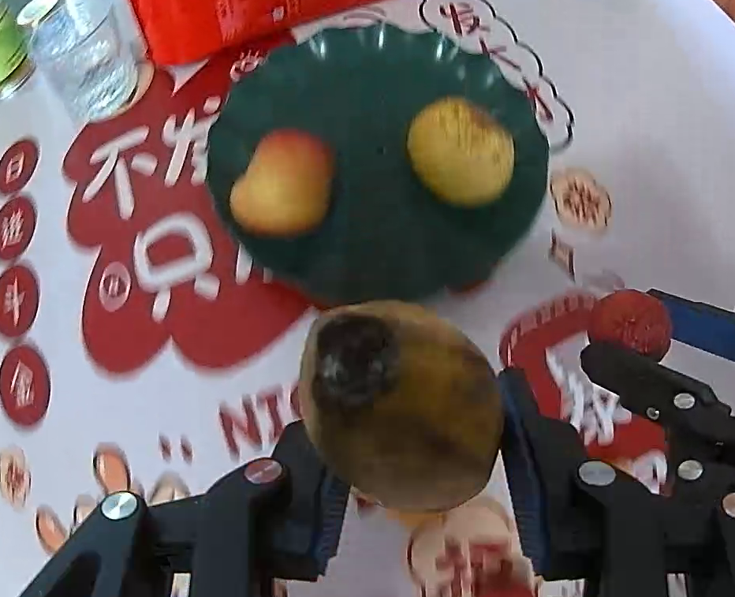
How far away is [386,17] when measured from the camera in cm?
39.9

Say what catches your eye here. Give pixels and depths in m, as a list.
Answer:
- yellow fruit (460,151): 0.278 m
- reddish apple (283,183): 0.267 m
- table (701,104): 0.373 m

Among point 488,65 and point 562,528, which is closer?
point 562,528

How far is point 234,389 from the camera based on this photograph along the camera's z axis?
290mm

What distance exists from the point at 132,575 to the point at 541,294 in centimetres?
29.7

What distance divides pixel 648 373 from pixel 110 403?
11.97 inches

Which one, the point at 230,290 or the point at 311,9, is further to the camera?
the point at 311,9

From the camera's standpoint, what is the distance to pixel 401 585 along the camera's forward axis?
0.822 feet

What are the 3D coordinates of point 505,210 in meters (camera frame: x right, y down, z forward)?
(0.091, -0.059, 0.311)

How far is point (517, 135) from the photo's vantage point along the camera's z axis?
1.072 feet

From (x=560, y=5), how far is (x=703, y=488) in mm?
494

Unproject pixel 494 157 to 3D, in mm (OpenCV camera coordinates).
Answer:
(77, -86, 279)

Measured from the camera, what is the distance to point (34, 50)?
1.182 ft

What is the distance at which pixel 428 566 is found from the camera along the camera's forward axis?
25.4cm

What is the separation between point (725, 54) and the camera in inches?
15.92

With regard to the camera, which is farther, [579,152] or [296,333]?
[579,152]

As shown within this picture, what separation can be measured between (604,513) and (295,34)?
0.438 metres

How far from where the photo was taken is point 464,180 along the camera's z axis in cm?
28.7
